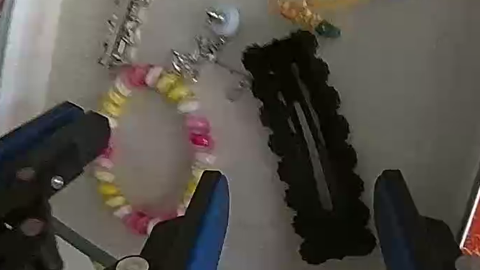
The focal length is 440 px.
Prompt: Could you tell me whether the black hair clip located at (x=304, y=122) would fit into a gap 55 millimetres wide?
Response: Yes.

